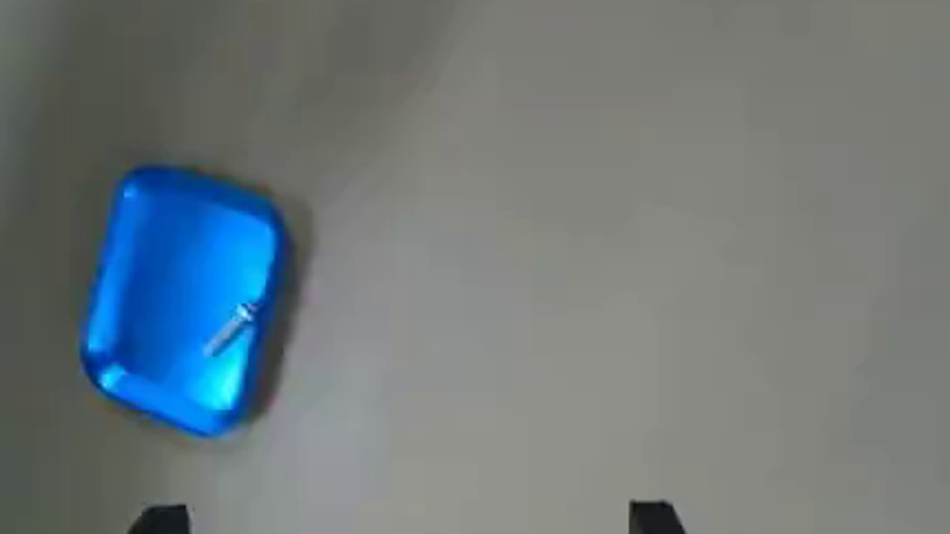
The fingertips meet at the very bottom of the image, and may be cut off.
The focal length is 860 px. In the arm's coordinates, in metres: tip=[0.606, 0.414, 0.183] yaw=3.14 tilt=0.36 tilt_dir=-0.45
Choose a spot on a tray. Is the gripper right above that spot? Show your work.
Tray: pixel (189, 302)
Where the gripper would land: (595, 376)
Gap right in the image ≈ -0.178 m
Gap up in the image ≈ 0.027 m
Image right, in the arm's axes = (cos(yaw), sin(yaw)) = (cos(3.14), sin(3.14)) = (-1.000, 0.002)
Image up, in the arm's axes = (-sin(yaw), cos(yaw)) = (-0.002, -1.000)
Move = gap right · image right + gap up · image up = -0.178 · (-1.000, 0.002) + 0.027 · (-0.002, -1.000) = (0.178, -0.027) m
Target = tip + move = (0.606, 0.414) + (0.178, -0.027) = (0.784, 0.387) m
Length of the move = √(0.178² + (-0.027)²) = 0.180 m
Lined up (within 0.02 m)? 0.180 ≥ 0.02, so no
